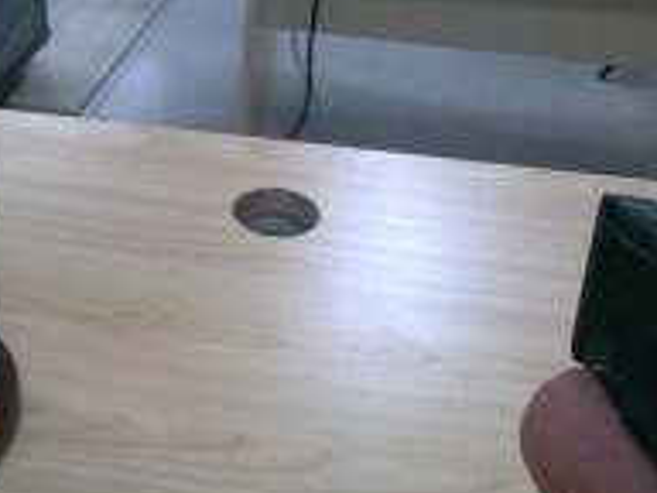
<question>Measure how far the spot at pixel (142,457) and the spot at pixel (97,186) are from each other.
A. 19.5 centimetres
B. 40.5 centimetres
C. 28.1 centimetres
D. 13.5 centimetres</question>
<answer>A</answer>
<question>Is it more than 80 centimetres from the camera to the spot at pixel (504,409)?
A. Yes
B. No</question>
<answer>B</answer>
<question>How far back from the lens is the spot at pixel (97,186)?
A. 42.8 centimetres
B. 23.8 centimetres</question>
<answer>A</answer>
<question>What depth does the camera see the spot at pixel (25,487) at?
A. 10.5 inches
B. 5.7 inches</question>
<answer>A</answer>
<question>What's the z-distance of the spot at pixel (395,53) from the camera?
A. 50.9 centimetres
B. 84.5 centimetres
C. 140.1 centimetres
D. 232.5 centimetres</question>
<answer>D</answer>
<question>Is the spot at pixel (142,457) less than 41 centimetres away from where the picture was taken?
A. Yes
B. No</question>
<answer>A</answer>
